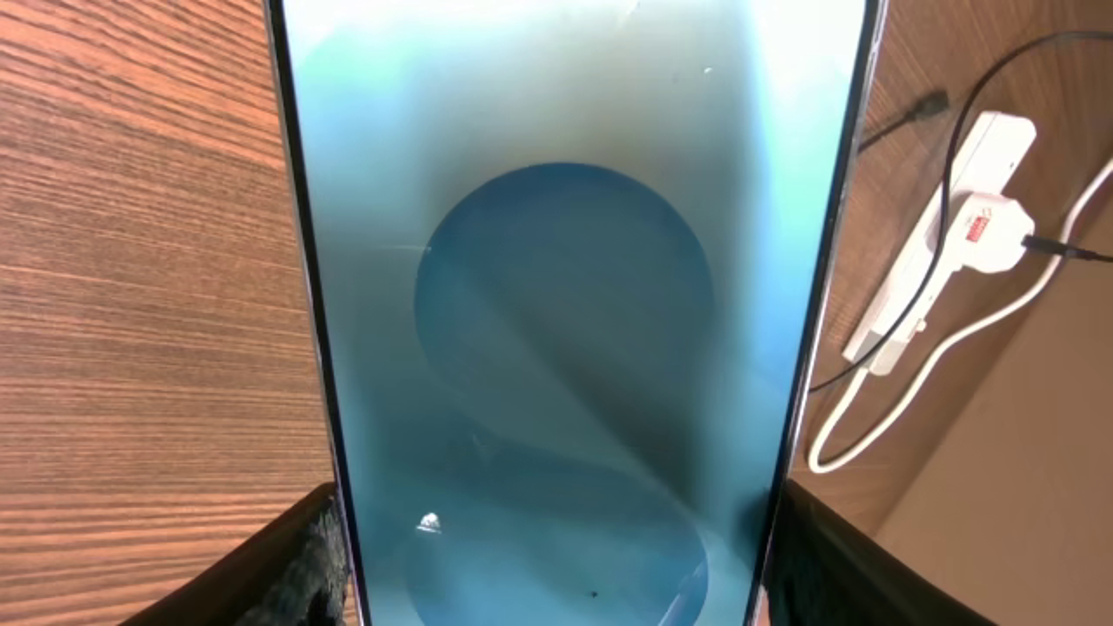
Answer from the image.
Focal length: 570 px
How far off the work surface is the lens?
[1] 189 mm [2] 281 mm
[1]
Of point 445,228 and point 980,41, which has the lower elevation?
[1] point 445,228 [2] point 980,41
[2]
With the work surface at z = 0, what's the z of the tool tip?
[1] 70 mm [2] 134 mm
[2]
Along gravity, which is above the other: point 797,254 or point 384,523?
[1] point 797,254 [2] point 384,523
[1]
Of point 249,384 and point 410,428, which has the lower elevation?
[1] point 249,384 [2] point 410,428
[1]
